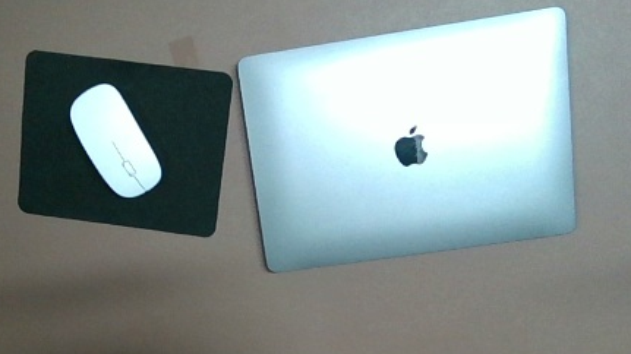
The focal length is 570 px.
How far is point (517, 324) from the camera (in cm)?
57.2
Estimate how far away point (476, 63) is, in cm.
52.4
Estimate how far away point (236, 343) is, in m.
0.596
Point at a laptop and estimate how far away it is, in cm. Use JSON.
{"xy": [419, 141], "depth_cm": 54.0}
